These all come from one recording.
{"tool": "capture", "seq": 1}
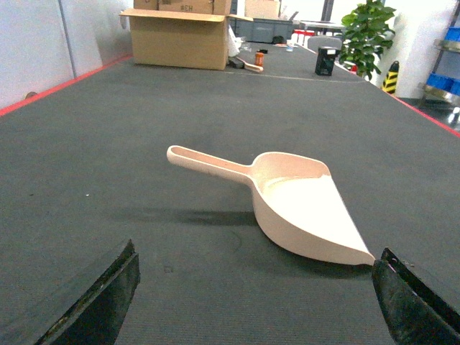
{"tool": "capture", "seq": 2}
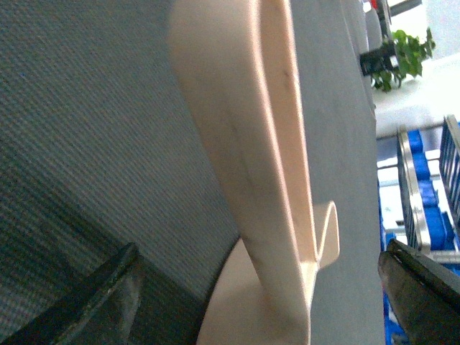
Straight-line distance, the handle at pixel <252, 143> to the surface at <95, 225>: 3.4 inches.
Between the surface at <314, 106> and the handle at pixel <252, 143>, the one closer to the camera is the handle at pixel <252, 143>.
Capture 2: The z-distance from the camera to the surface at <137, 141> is 5.5 inches.
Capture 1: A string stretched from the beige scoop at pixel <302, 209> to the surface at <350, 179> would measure 6.5 inches.
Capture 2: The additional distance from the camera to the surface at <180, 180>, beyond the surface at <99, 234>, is 1.8 inches.
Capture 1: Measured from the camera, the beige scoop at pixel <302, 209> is 18.0 inches away.
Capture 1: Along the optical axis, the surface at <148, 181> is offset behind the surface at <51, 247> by 6.1 inches.
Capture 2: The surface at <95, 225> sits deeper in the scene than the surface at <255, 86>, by 2.5 inches.
